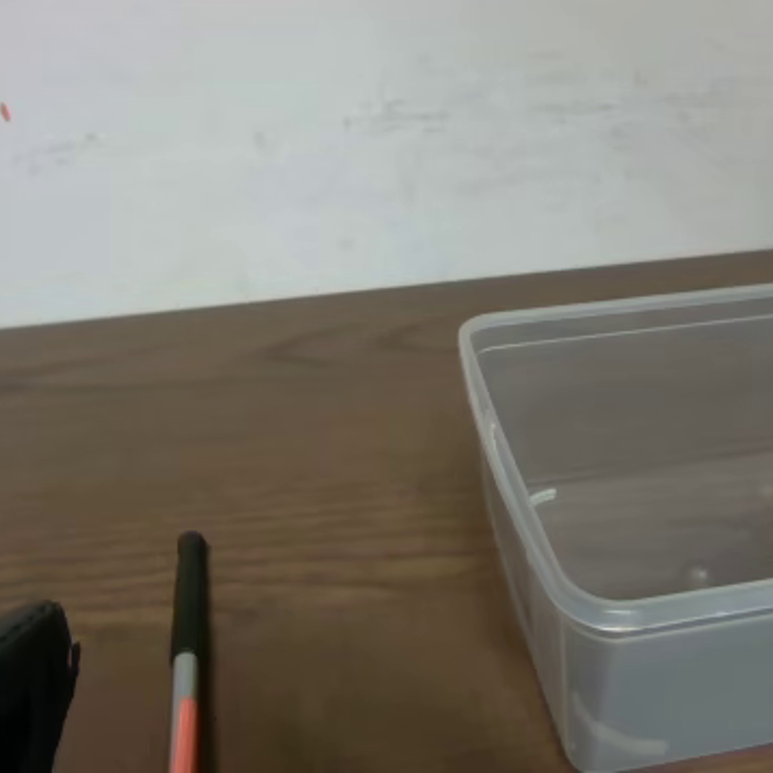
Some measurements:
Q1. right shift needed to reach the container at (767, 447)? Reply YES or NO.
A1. YES

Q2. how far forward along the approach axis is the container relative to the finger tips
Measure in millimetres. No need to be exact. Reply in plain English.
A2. Measured along the approach axis, the fingertips are short of the container by 278 millimetres.

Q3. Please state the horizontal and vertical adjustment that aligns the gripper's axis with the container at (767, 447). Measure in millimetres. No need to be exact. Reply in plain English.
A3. In the gripper's frame, pointing the fingers straight at the container at (767, 447) calls for a shift of 176 millimetres right and 138 millimetres down.

